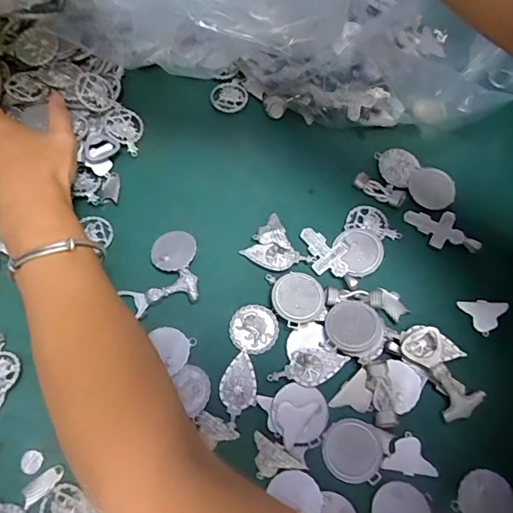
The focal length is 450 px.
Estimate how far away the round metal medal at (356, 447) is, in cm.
31.1
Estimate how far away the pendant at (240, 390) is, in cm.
32.7
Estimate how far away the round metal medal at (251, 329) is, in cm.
34.4
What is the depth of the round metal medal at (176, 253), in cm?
36.4
